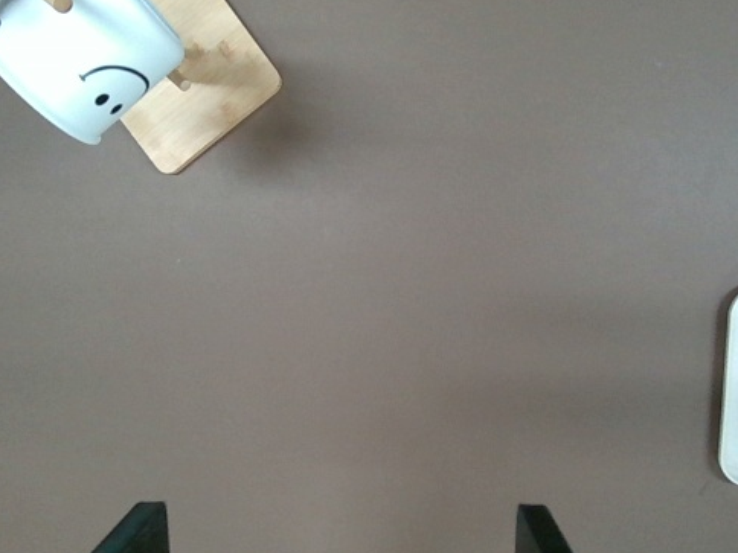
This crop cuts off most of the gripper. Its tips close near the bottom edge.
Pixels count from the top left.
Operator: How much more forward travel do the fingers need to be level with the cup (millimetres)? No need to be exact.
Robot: Roughly 172 mm.
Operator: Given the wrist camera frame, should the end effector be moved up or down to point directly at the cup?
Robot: Up.
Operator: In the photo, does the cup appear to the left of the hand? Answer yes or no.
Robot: Yes.
